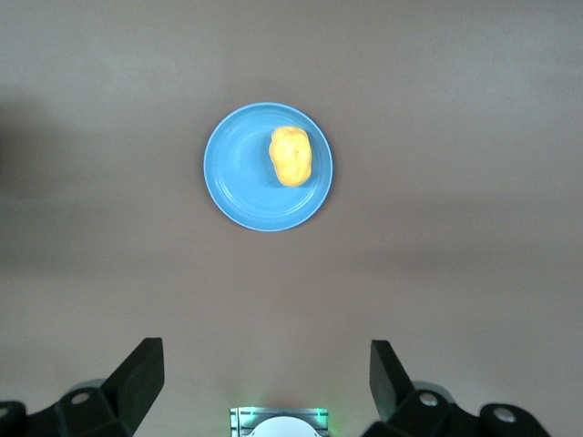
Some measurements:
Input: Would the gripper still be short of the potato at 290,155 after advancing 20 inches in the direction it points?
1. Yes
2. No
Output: 2
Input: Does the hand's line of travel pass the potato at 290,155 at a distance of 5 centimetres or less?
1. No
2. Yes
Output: 1
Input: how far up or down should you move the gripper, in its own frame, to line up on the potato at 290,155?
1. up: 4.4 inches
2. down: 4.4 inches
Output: 1
